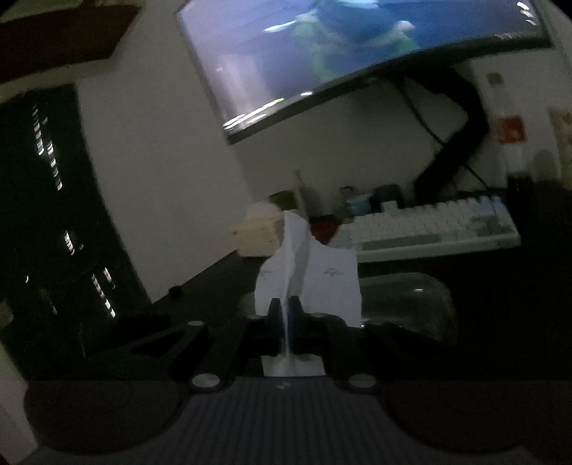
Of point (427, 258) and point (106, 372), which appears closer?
point (106, 372)

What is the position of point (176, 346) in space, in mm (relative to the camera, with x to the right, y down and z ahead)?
(-32, 31, 70)

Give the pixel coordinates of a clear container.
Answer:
[410, 304]

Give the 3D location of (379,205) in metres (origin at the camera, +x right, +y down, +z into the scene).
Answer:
(0.191, -0.070, 0.516)

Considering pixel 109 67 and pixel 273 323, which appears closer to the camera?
pixel 273 323

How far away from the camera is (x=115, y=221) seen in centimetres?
110.2

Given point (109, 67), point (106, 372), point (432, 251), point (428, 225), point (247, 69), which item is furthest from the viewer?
point (109, 67)

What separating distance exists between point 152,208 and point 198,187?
283mm

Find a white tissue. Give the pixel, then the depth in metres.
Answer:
(307, 277), 0.145 metres

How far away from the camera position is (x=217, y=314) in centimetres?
37.6

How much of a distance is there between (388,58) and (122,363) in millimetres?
404

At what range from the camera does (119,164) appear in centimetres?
102.8

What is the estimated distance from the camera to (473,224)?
30.2cm

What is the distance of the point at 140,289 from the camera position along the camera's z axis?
1140 mm

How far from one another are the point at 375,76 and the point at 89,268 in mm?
1256

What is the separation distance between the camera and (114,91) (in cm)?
93.6

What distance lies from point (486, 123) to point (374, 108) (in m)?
0.26

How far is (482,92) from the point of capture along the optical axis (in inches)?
14.83

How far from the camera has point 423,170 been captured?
0.54 meters

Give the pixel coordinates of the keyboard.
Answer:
(429, 229)

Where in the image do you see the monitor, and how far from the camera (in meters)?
[357,53], 0.300 meters
